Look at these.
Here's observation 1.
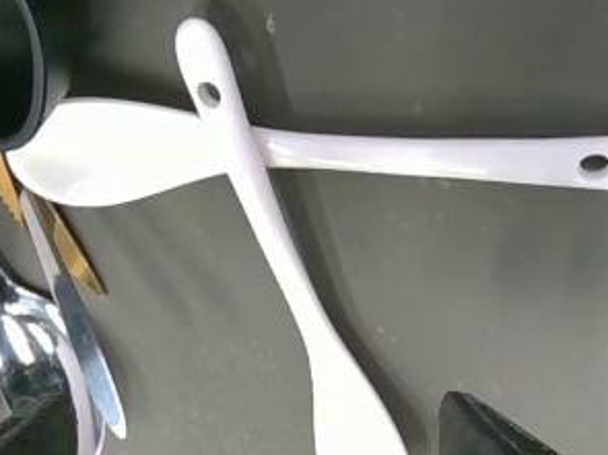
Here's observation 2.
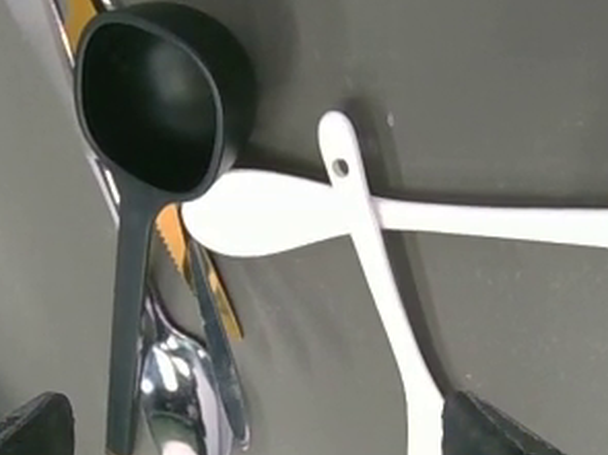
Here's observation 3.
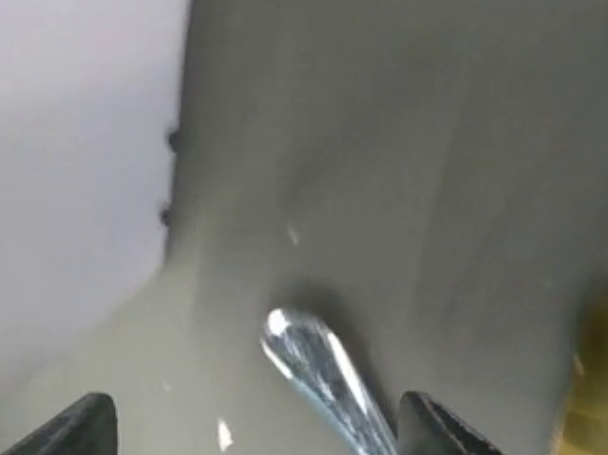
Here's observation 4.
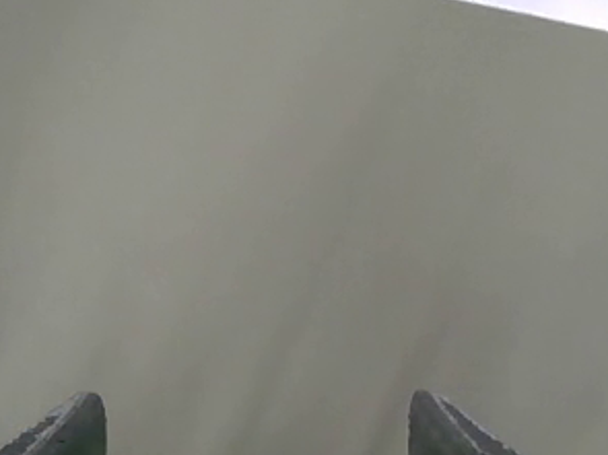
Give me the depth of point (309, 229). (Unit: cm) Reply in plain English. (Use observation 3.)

Close to 15.7 centimetres.

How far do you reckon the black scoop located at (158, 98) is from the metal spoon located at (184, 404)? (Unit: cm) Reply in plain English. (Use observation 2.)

roughly 9.8 centimetres

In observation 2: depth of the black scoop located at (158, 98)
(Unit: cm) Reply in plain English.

Depth: 21.1 centimetres.

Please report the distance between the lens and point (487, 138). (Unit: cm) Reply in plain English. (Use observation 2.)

Approximately 19.0 centimetres.

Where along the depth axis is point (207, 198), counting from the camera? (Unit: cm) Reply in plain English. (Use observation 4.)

Close to 38.8 centimetres.

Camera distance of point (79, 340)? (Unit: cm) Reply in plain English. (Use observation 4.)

It's roughly 38.2 centimetres from the lens.

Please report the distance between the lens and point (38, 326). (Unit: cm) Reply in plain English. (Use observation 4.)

Around 39.1 centimetres.

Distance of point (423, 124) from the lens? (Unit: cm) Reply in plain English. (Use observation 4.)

36.9 centimetres or so.

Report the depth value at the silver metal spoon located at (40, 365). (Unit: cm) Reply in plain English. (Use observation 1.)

20.8 centimetres.

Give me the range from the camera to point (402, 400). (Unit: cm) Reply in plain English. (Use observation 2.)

Around 22.8 centimetres.

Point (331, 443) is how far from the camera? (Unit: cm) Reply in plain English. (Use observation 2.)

Depth: 24.7 centimetres.

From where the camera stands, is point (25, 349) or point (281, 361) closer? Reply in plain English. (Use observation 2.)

Point (281, 361) is in front.

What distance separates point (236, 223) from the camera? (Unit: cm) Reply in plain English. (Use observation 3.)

I'd estimate 16.1 centimetres.

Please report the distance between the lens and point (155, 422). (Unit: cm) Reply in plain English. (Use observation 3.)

Somewhere near 18.2 centimetres.

